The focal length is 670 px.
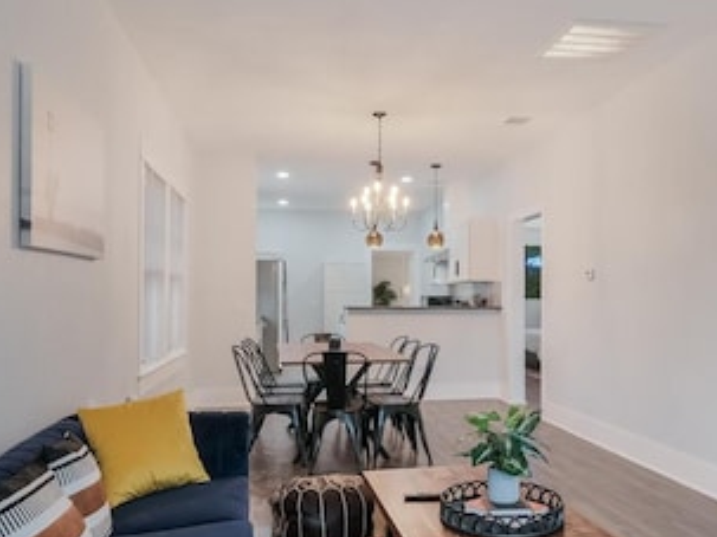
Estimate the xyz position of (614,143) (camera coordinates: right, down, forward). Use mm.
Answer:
(2040, -983, 5238)

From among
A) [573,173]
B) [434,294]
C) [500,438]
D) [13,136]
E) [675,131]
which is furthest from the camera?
[434,294]

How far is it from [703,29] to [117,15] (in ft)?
11.3

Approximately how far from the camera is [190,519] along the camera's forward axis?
7.71 feet

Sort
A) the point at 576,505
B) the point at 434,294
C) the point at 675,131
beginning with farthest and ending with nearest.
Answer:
the point at 434,294
the point at 675,131
the point at 576,505

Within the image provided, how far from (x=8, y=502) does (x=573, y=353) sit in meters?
5.12

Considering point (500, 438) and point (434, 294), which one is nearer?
point (500, 438)

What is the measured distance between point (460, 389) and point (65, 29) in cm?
589

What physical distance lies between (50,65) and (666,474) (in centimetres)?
426

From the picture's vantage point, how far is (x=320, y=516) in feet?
10.2

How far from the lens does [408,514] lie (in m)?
2.21

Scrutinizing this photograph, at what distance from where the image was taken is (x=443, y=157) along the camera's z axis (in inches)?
300

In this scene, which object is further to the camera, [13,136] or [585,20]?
[585,20]

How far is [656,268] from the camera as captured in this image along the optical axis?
4.59 meters

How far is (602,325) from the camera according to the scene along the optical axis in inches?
212

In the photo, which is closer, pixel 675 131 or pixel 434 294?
pixel 675 131

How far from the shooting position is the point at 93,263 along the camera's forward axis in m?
3.60

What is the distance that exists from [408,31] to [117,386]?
2.76m

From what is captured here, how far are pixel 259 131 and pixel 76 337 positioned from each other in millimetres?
3715

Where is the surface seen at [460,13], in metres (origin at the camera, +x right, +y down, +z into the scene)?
(0.59, -1.43, 3.84)

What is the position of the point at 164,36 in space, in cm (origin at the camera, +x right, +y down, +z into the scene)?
(-118, -142, 433)

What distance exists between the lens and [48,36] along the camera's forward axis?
9.66 feet

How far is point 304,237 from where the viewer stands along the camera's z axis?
11.8 m
